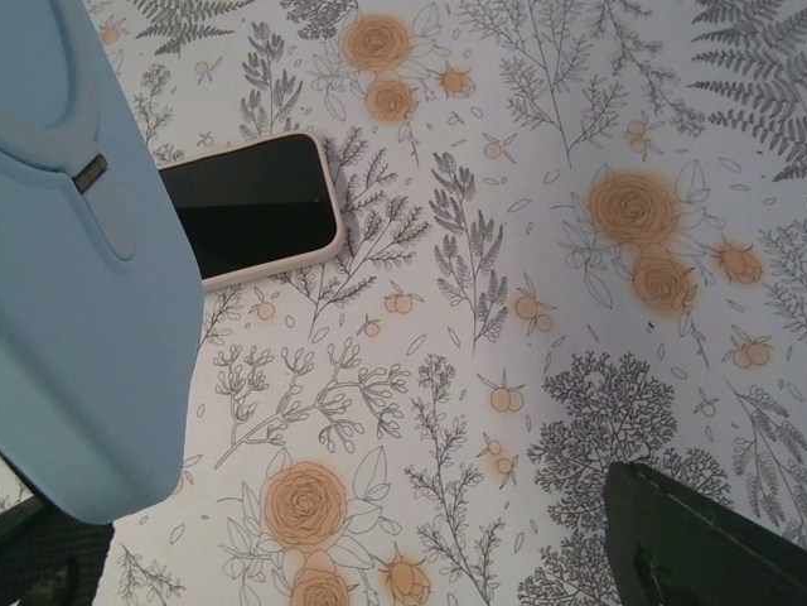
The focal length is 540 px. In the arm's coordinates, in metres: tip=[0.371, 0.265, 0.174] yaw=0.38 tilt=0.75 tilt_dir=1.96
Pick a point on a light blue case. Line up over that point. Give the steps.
Light blue case: at (23, 278)
Spot straight below the gripper: (370, 489)
Offset right in the picture ≈ -0.038 m
Offset up in the picture ≈ 0.025 m
Picture right, in the arm's axes = (cos(yaw), sin(yaw)) = (cos(0.38), sin(0.38)) = (0.929, 0.371)
Picture up, in the arm's axes = (-sin(yaw), cos(yaw)) = (-0.371, 0.929)
Move = offset right * picture right + offset up * picture up = -0.038 * (0.929, 0.371) + 0.025 * (-0.371, 0.929) = (-0.045, 0.009) m
New position = tip + move = (0.371, 0.265) + (-0.045, 0.009) = (0.326, 0.274) m
Length of the move = sqrt((-0.045)^2 + 0.009^2) = 0.046 m
Lined up before moving (within 0.02 m)? 0.046 >= 0.02, so no
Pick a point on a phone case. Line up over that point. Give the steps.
Phone case: at (319, 255)
Spot straight below the gripper: (370, 489)
Offset right in the picture ≈ -0.024 m
Offset up in the picture ≈ 0.112 m
Picture right, in the arm's axes = (cos(yaw), sin(yaw)) = (cos(0.38), sin(0.38)) = (0.929, 0.371)
Picture up, in the arm's axes = (-sin(yaw), cos(yaw)) = (-0.371, 0.929)
Move = offset right * picture right + offset up * picture up = -0.024 * (0.929, 0.371) + 0.112 * (-0.371, 0.929) = (-0.064, 0.095) m
New position = tip + move = (0.371, 0.265) + (-0.064, 0.095) = (0.307, 0.360) m
Length of the move = sqrt((-0.064)^2 + 0.095^2) = 0.115 m
Lined up before moving (within 0.02 m)? 0.115 >= 0.02, so no
